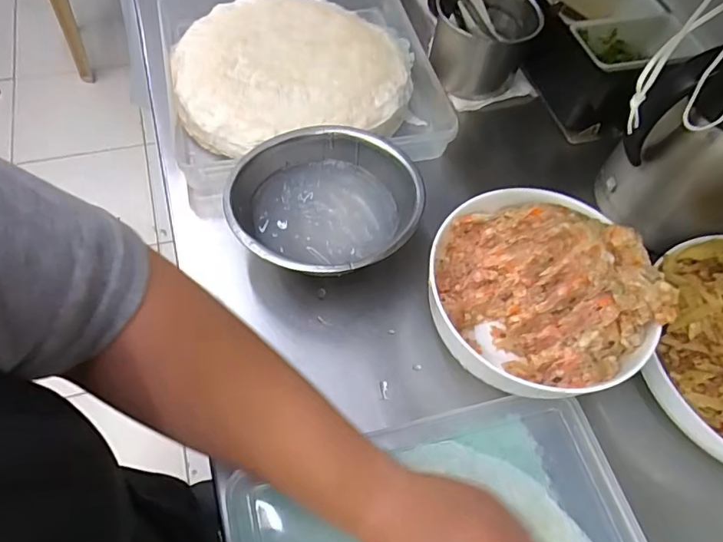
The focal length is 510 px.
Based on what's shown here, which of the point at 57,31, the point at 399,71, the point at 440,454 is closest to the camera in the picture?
the point at 440,454

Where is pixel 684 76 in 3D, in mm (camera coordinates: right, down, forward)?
(255, -154, 412)

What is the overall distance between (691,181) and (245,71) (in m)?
0.463

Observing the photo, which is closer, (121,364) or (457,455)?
(121,364)

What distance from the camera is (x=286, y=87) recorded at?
1.817 ft

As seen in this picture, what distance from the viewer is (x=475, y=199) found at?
17.91 inches

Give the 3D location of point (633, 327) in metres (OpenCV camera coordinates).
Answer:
(0.212, 0.044, 0.403)

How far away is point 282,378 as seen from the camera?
0.301 m

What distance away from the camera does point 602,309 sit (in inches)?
15.86

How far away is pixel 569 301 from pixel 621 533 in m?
0.182

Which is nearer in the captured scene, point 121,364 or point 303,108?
point 121,364

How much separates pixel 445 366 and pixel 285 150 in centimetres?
25.9

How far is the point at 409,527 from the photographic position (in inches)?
12.02

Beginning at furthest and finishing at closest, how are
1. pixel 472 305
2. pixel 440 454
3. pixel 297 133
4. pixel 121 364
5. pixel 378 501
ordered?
pixel 297 133
pixel 472 305
pixel 440 454
pixel 378 501
pixel 121 364

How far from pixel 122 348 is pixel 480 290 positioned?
0.310m

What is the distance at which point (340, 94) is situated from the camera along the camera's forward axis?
555mm

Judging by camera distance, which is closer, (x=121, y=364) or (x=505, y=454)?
(x=121, y=364)

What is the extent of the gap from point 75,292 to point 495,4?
59.4 centimetres

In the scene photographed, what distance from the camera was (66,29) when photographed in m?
1.684

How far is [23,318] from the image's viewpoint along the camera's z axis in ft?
0.702

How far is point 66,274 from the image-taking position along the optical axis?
227 millimetres

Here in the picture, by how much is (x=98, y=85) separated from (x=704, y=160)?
1.894m

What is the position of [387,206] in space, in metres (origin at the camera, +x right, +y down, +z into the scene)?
(0.025, -0.063, 0.493)
